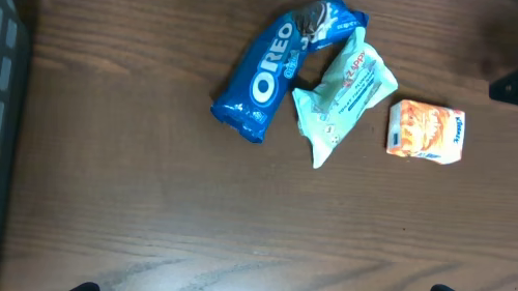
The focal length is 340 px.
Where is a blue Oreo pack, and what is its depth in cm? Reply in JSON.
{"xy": [317, 26], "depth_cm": 31.8}
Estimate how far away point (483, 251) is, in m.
0.39
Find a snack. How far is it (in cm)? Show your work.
Position in the image: (426, 127)
Endpoints: (390, 125), (462, 139)
Span in the image = sqrt((462 - 390)^2 + (139 - 125)^2) = 73 px
Real span: about 7.5 cm
Depth = focal length * real span / span in the image = 340 * 7.5 / 73 = 34.9 cm
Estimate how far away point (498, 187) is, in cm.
39.1
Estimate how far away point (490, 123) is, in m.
0.39
